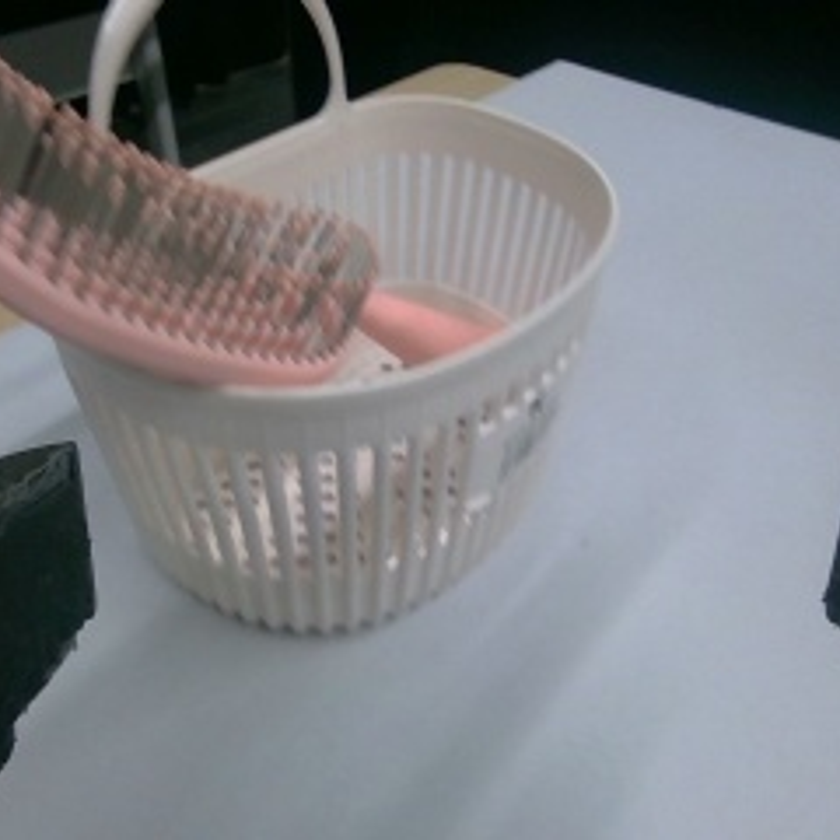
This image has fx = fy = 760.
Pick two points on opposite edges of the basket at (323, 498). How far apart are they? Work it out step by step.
Physical size ~ 17.8 cm
Opposite edges: (176, 576), (527, 126)
Apparent size = sqrt((527 - 176)**2 + (576 - 126)**2) = 571 px
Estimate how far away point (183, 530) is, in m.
0.20
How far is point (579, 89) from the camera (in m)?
0.54
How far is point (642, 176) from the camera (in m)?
0.44
